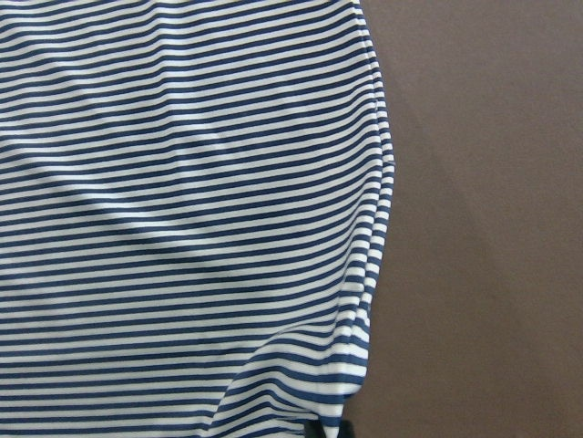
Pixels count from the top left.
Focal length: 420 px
> Depth estimate for the surface at (53,79), please.
(A) 254 millimetres (B) 383 millimetres (C) 575 millimetres (D) 864 millimetres
A
> Please tell me whether the surface at (396,192) or the hem near (351,366) is farther from the camera.
(A) the surface at (396,192) (B) the hem near (351,366)
A
> nearer the camera? the surface at (426,235) or the surface at (81,110)
(A) the surface at (81,110) (B) the surface at (426,235)
B
> How far off is the surface at (373,30) from whoever took this picture?
(A) 131 millimetres (B) 387 millimetres (C) 76 millimetres (D) 225 millimetres
D
> Report the depth value at the surface at (454,361).
(A) 207 millimetres (B) 140 millimetres (C) 304 millimetres
A
> the depth at the surface at (482,363)?
(A) 325 millimetres (B) 129 millimetres (C) 514 millimetres (D) 205 millimetres
D
